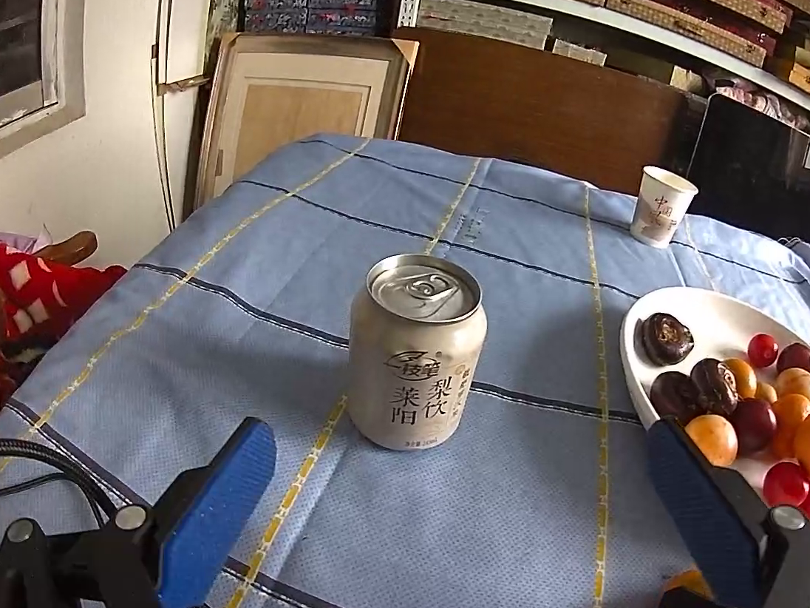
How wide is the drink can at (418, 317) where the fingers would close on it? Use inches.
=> I'd estimate 2.3 inches.
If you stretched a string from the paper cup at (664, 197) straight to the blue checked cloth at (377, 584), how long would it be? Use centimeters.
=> About 48.1 centimeters apart.
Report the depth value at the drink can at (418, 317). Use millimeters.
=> It's about 190 millimeters away.
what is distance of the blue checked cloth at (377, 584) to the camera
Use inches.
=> Around 6.7 inches.
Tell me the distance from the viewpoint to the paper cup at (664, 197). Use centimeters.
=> Maybe 48.2 centimeters.
